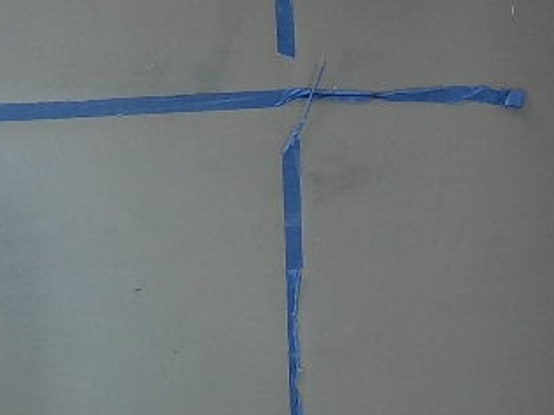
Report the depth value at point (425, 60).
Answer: ~0.459 m
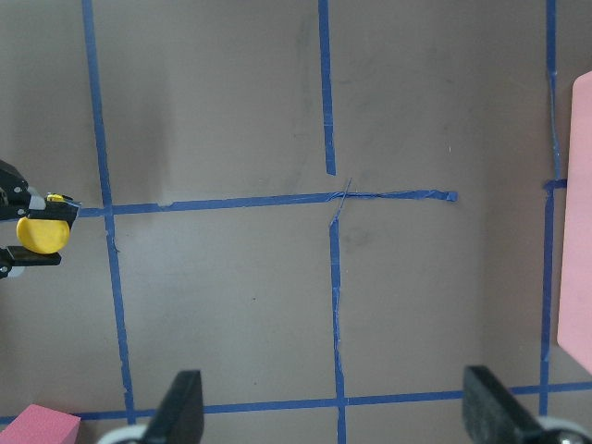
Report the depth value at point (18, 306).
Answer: ~0.478 m
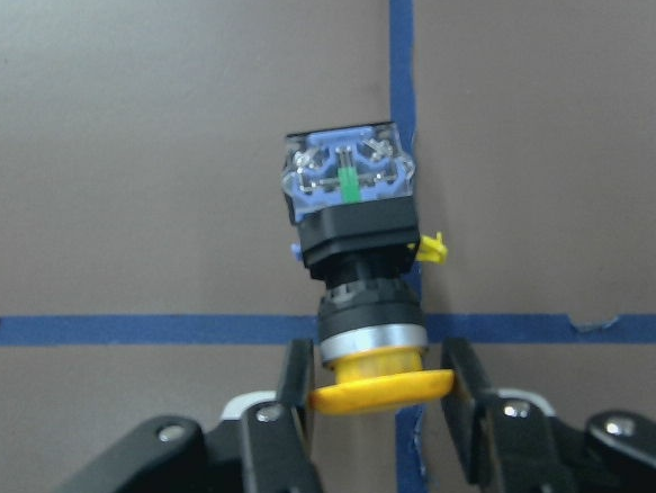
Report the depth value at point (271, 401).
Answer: ~0.119 m
